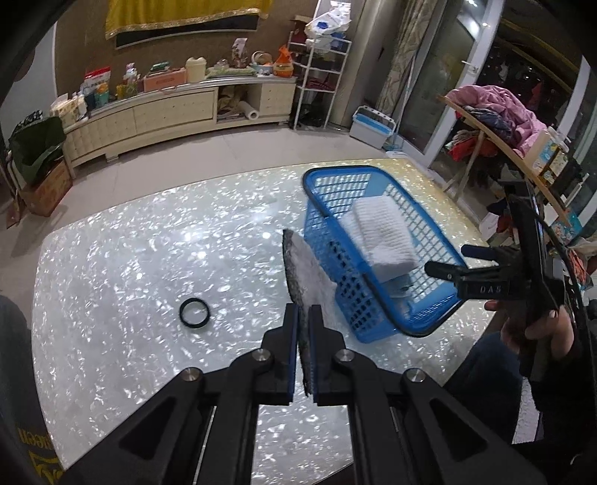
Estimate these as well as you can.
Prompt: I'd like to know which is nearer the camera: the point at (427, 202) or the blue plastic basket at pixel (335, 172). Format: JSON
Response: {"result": "blue plastic basket at pixel (335, 172)"}

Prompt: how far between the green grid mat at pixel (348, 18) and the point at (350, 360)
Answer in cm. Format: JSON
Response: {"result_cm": null}

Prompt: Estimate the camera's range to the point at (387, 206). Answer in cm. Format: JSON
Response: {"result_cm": 32.6}

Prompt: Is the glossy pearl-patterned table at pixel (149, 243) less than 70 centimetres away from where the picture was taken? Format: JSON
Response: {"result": true}

